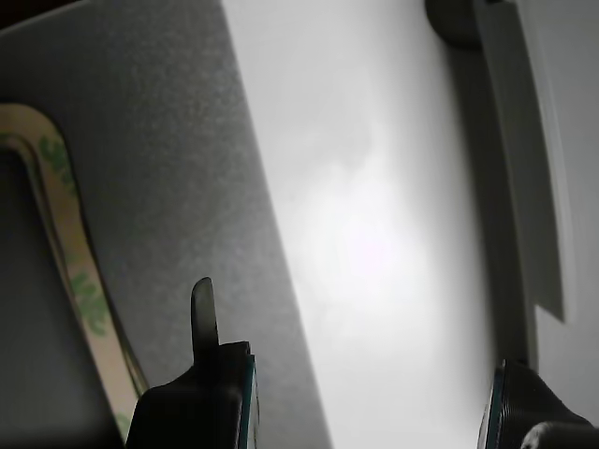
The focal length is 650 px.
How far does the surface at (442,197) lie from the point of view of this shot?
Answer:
I'd say 25.5cm.
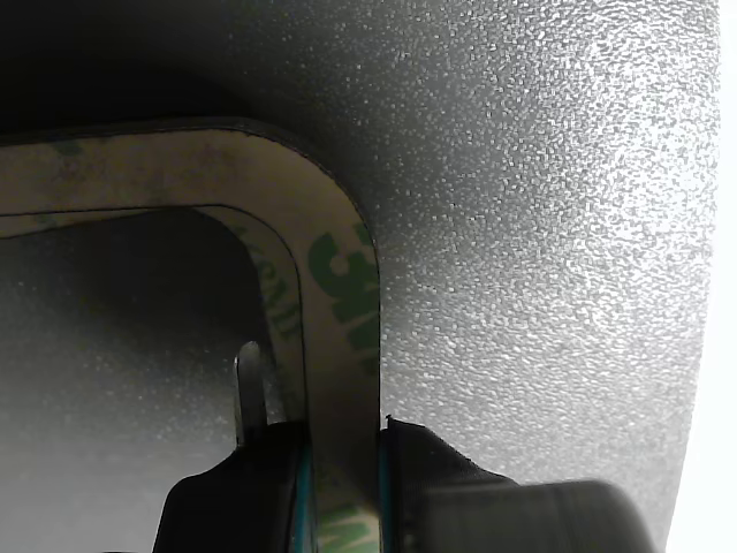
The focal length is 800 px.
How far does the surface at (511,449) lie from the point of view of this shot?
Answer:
I'd say 16.0cm.
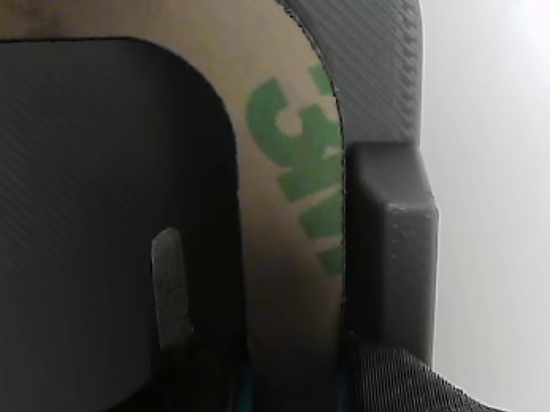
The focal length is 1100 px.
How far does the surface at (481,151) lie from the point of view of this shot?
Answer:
I'd say 19.4cm.
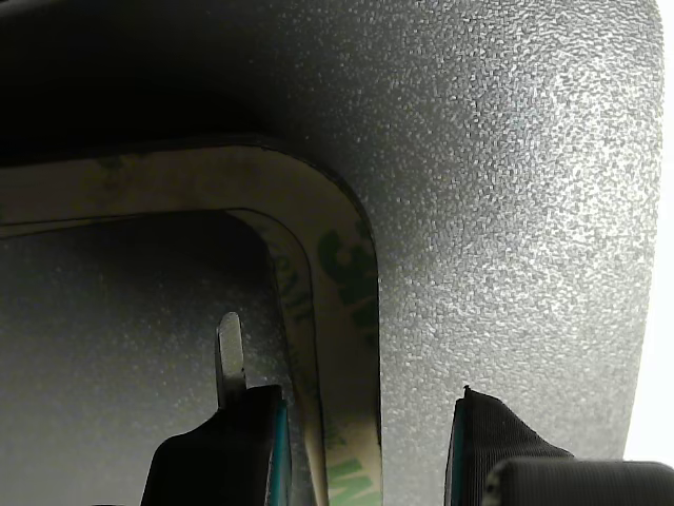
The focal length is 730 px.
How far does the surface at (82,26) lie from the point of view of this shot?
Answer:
I'd say 12.6cm.
